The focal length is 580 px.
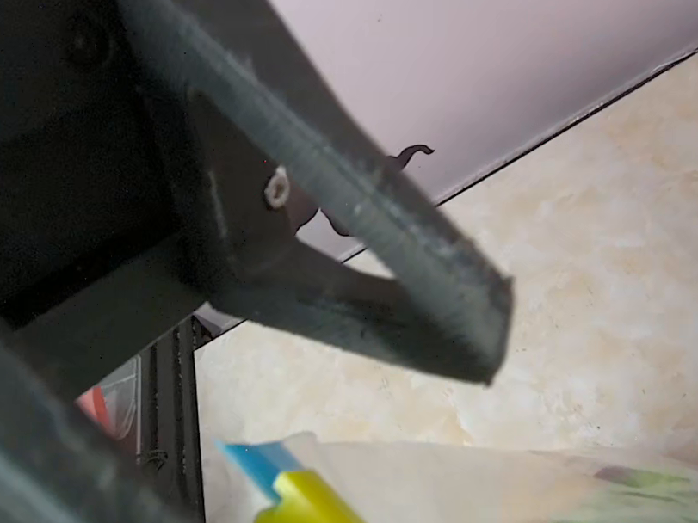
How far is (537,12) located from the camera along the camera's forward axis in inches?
22.70

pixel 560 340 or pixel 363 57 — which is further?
pixel 363 57

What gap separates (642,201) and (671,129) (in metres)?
0.086

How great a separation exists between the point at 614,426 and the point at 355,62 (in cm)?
38.1

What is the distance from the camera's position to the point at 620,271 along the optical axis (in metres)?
0.450

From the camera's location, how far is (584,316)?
0.438 m

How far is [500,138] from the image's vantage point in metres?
0.648

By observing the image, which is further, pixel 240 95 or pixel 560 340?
pixel 560 340

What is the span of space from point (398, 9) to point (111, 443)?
0.543 meters

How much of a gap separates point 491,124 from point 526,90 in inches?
1.90

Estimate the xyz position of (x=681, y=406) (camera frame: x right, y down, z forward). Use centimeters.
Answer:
(22.3, 9.1, 36.4)

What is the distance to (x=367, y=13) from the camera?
543 millimetres

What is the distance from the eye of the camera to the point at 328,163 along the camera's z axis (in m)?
0.078

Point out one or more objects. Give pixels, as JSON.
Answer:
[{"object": "slider", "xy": [316, 519]}]

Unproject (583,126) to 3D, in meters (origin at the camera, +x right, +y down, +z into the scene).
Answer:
(0.236, -0.124, 0.569)

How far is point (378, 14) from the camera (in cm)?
54.6

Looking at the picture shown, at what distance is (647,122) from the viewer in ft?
1.749

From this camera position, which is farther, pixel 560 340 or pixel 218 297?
pixel 560 340
